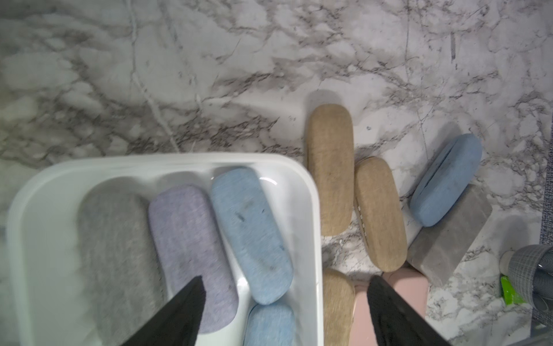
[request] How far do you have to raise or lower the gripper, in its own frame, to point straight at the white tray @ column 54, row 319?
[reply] 8.2 cm down
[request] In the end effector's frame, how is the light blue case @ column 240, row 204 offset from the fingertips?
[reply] 4.4 cm left / 3.4 cm down / 11.2 cm forward
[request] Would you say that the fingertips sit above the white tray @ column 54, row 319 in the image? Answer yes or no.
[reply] yes
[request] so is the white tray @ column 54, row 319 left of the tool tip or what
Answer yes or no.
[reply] yes
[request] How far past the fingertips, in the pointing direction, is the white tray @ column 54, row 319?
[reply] ~3.0 cm
